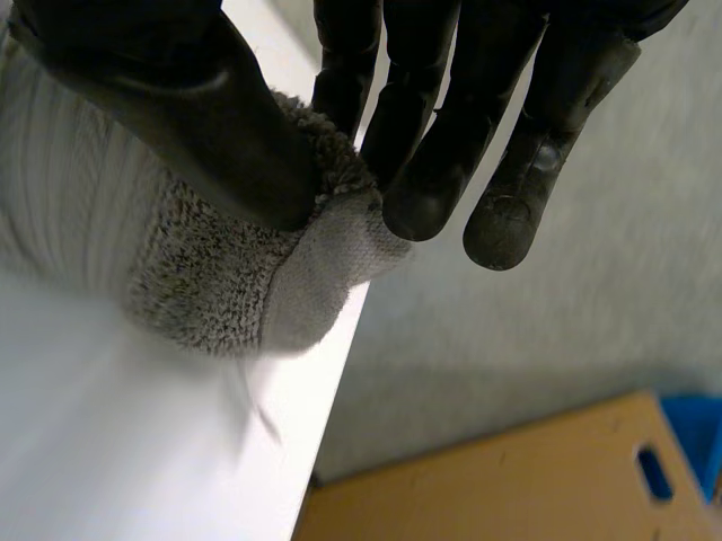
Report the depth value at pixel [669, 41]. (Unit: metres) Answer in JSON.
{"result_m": 0.51}
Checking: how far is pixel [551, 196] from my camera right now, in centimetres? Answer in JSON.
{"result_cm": 63}
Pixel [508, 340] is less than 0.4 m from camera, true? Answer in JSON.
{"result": false}
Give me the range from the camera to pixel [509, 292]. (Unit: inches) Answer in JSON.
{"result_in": 29}
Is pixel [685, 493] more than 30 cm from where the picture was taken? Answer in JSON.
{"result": true}
